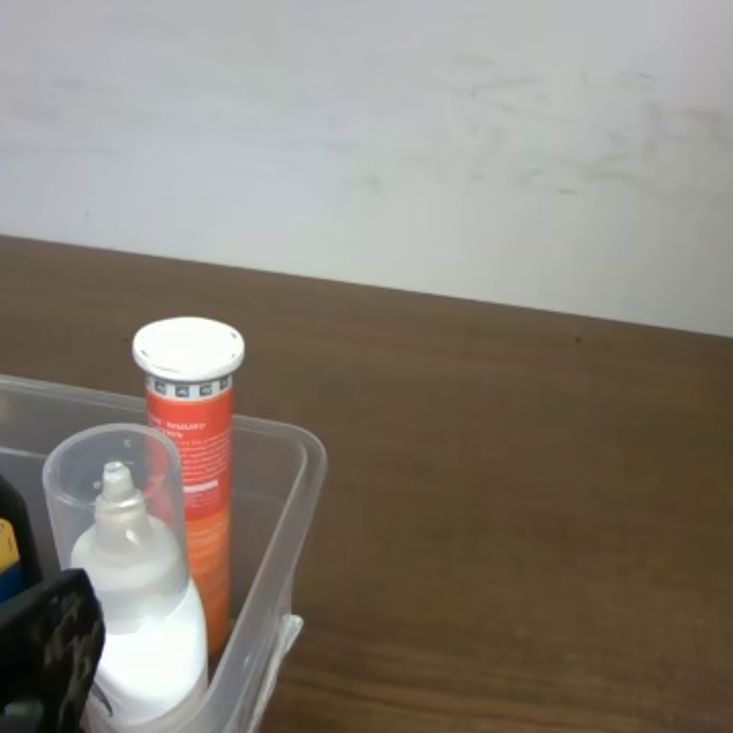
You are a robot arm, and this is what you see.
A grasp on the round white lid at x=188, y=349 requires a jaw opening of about 3.4 cm.
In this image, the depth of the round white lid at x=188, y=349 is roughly 21.2 cm.
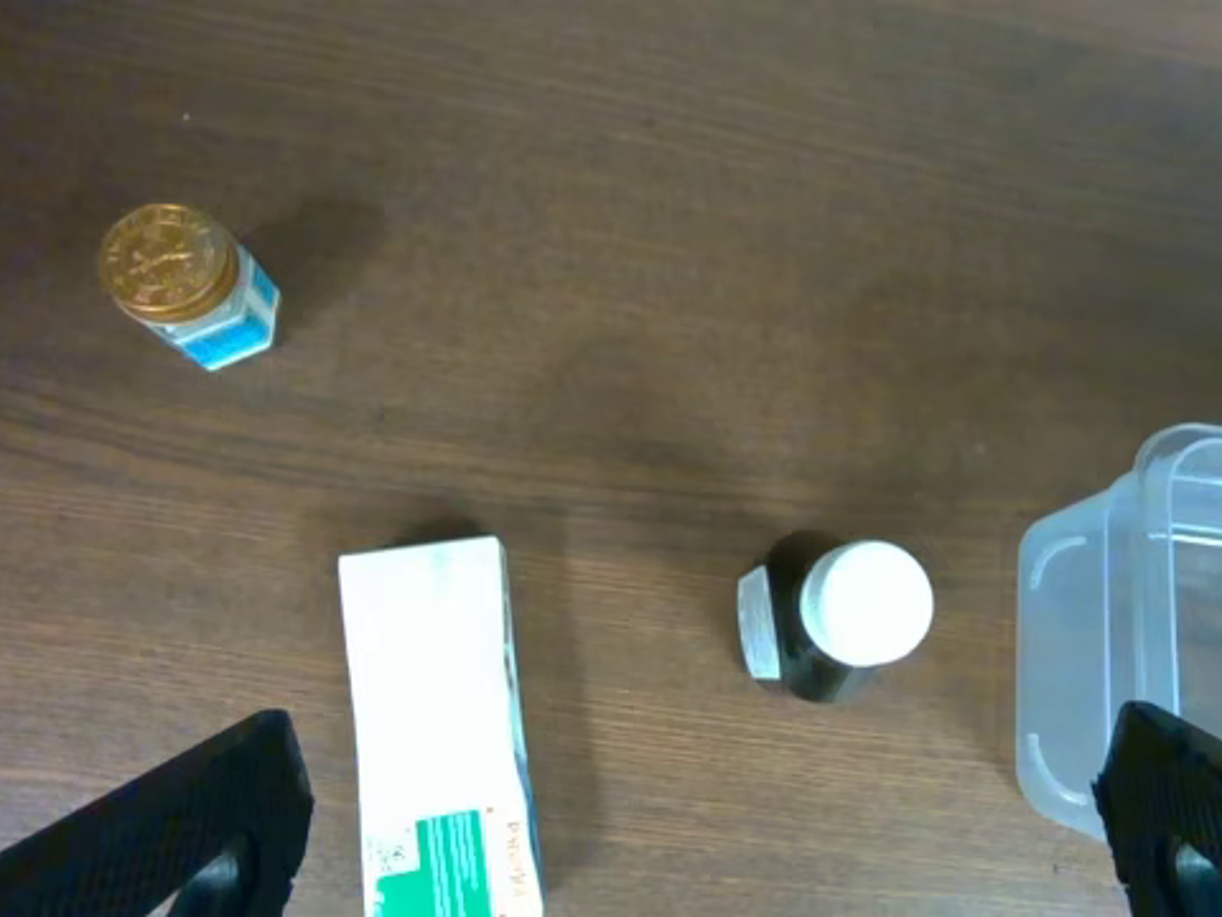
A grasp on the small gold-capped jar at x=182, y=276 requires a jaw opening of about 3.8 cm.
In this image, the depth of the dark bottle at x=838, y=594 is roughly 20.1 cm.
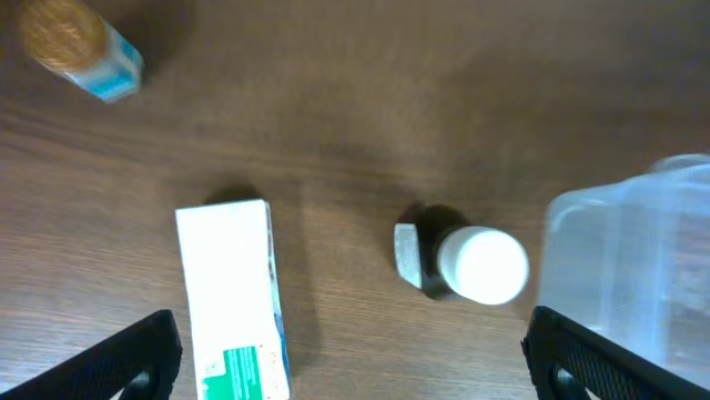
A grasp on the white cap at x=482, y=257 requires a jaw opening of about 3.5 cm.
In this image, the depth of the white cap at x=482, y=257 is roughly 14.1 cm.
